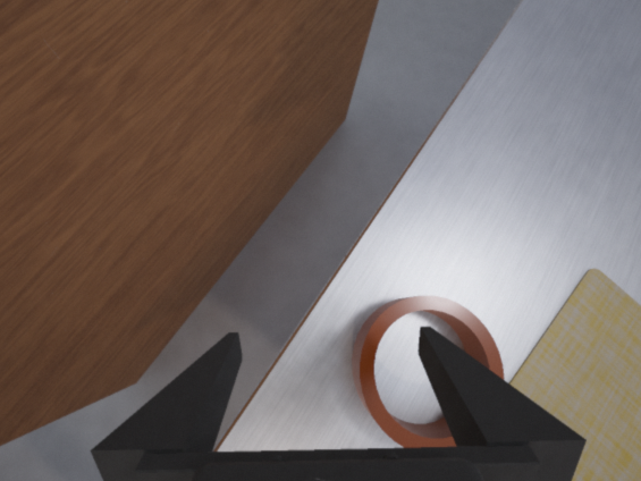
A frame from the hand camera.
camera to the point at <50, 298> distance pls
=> around 34.0 centimeters
What is the depth separation between the point at <631, 393> and the point at <34, 393>, the farther of the two?
=> around 20.7 centimeters
In terms of distance to the camera, which is greater: the point at <613, 205> or the point at <135, 332>?
=> the point at <135, 332>
is the point at <302, 305> behind the point at <550, 180> depth-wise
Write 1 for yes and 0 for no.
=> 1
What's the spatial distance between the point at <50, 298> and the point at <550, 180>?
=> around 53.9 centimeters
